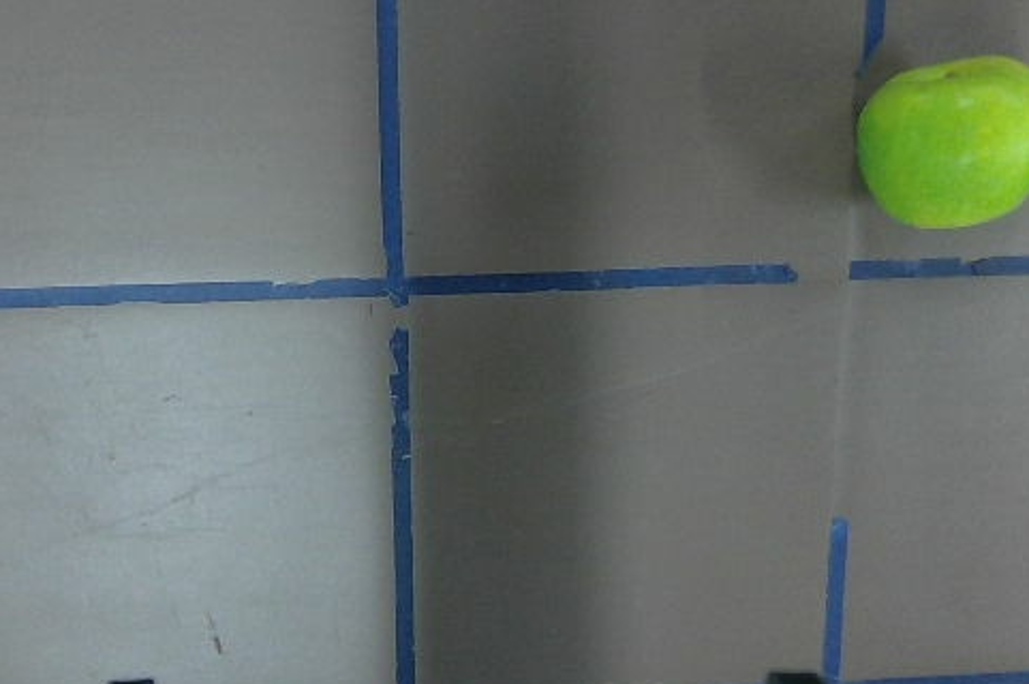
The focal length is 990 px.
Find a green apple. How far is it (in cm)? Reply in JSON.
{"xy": [955, 135], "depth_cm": 43.9}
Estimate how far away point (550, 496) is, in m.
0.535
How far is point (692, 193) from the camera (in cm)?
50.8
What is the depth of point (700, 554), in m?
0.544
